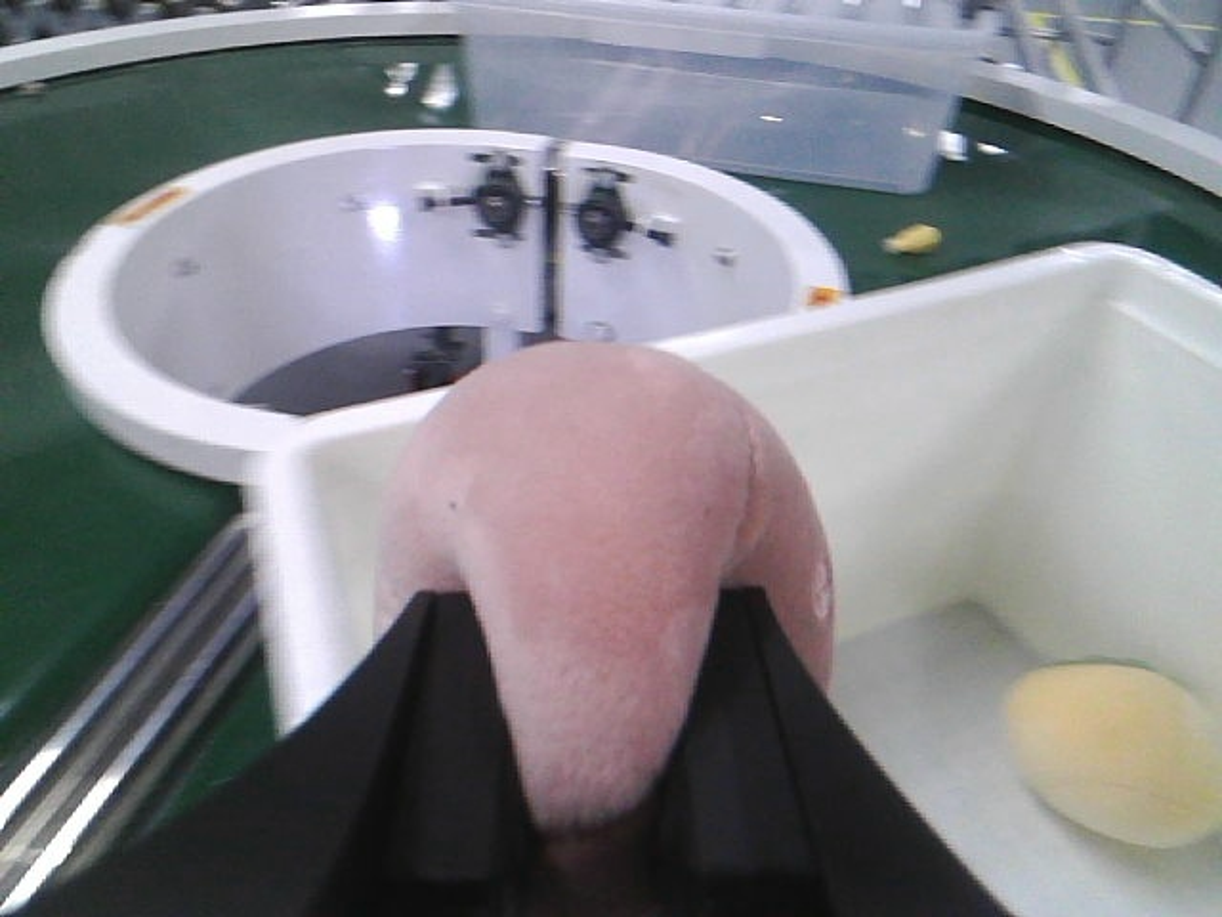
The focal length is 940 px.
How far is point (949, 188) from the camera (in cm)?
103.3
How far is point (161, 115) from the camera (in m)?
1.194
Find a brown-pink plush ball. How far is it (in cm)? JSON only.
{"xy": [592, 516], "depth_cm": 10.1}
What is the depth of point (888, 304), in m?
0.376
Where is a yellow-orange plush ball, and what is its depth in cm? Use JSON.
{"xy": [1117, 749], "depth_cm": 38.8}
